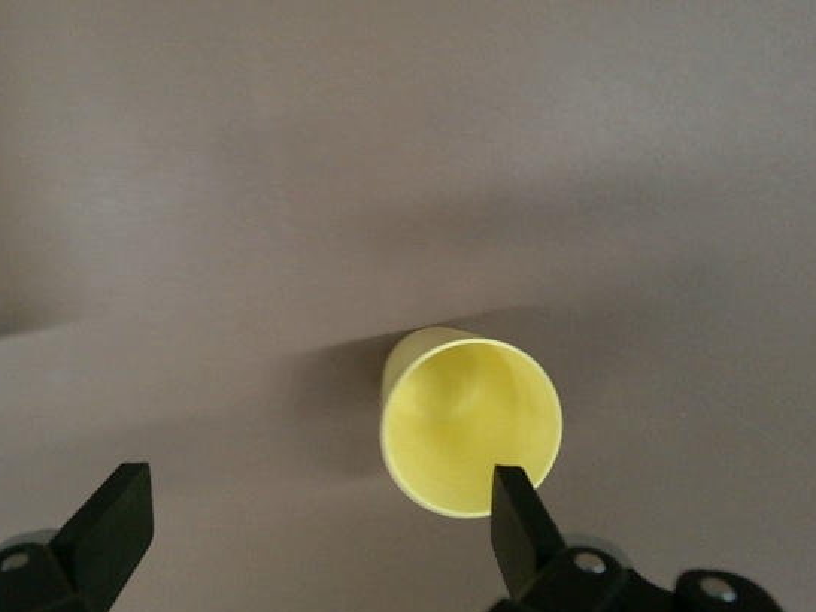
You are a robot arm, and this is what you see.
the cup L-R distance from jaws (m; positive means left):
-0.071
